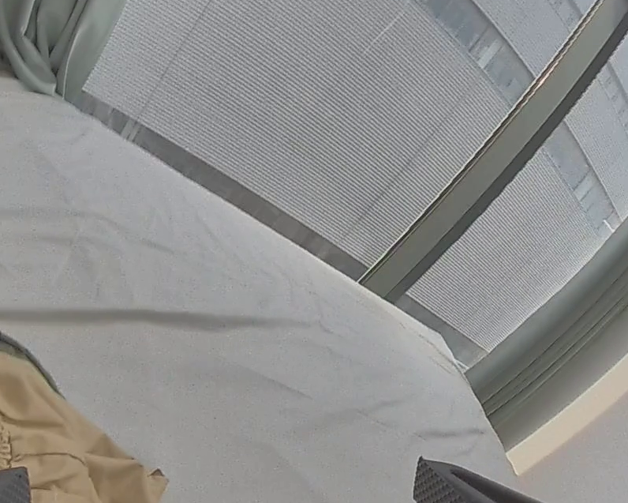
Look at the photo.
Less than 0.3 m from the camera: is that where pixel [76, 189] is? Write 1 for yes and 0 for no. 0
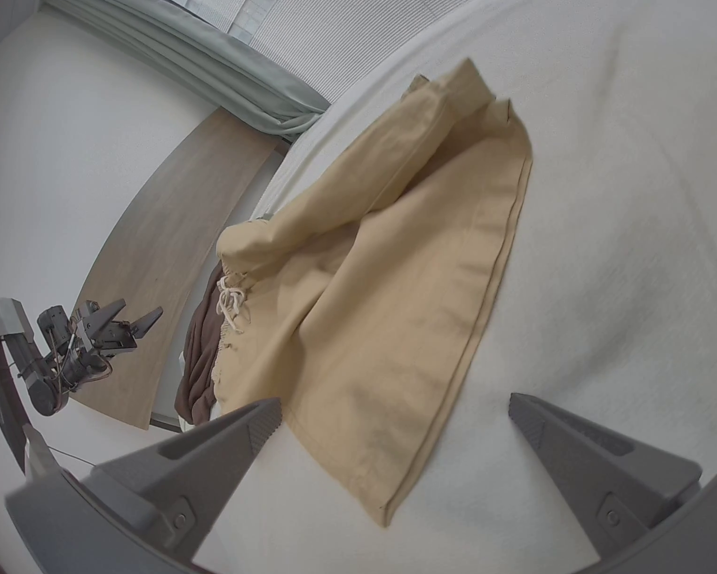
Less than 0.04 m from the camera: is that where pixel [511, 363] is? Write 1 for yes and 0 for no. 0
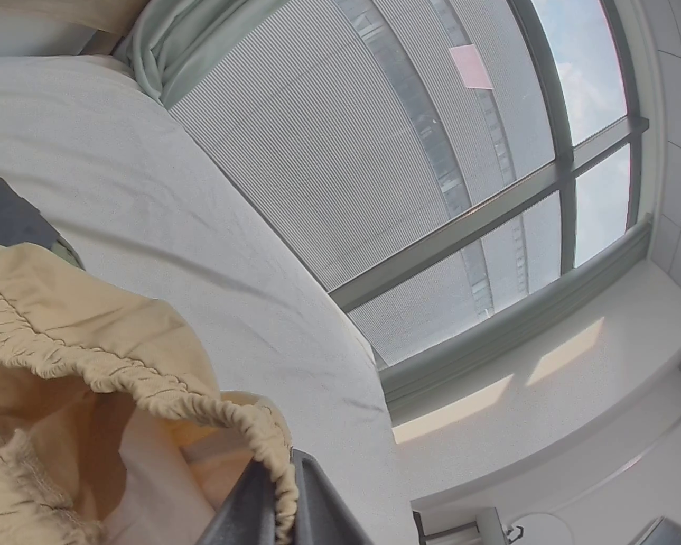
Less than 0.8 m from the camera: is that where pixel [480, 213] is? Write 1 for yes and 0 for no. 0
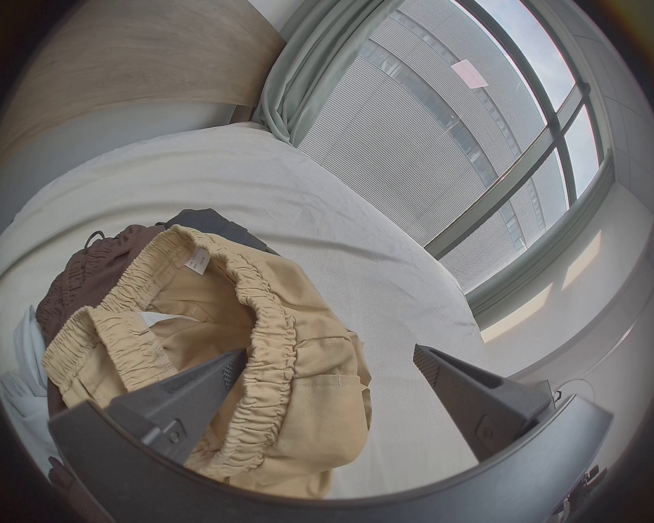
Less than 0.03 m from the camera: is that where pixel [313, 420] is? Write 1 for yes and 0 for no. 0
